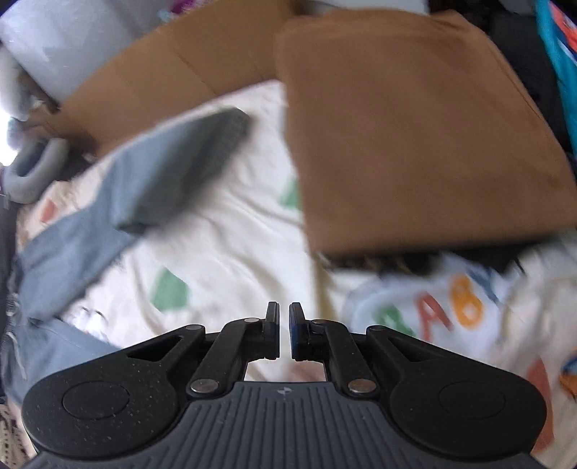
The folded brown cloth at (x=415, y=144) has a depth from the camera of 183 millimeters.
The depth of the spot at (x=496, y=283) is 183 millimeters.
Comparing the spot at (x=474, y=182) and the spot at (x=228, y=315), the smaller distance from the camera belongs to the spot at (x=474, y=182).
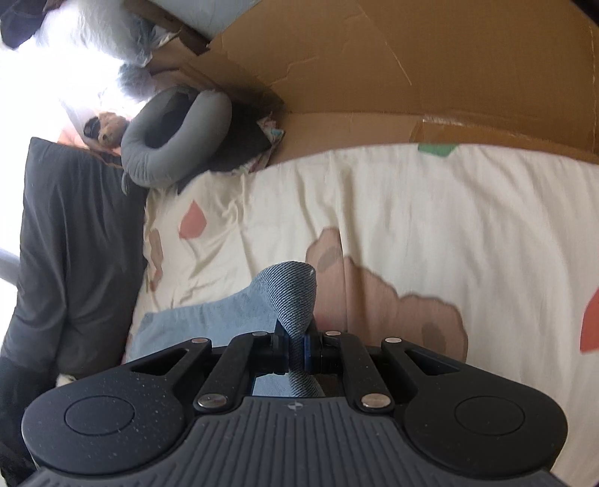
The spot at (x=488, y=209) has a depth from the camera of 192 millimeters.
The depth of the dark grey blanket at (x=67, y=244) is 524 millimeters.
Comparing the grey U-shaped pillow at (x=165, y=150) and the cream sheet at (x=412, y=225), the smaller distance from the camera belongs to the cream sheet.
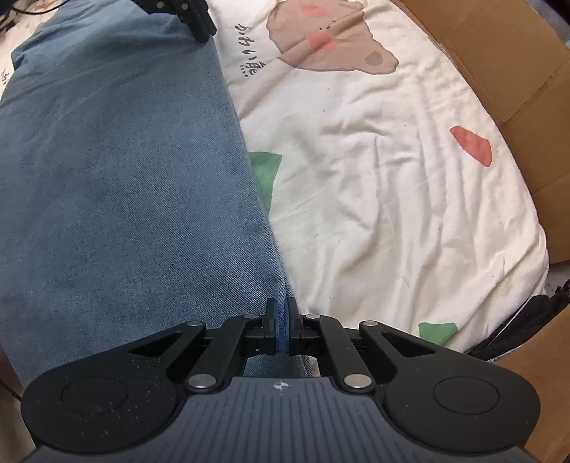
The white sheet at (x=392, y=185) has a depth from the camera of 215 millimeters.
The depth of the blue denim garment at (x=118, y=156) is 169 millimeters.
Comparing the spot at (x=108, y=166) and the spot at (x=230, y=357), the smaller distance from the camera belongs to the spot at (x=230, y=357).
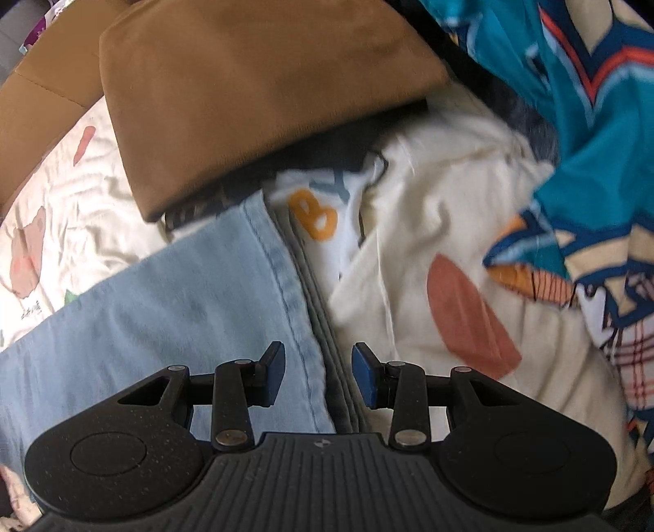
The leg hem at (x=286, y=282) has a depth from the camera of 208 millimeters.
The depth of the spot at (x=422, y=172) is 199 millimeters.
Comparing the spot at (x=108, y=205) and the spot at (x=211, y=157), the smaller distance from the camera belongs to the spot at (x=211, y=157).
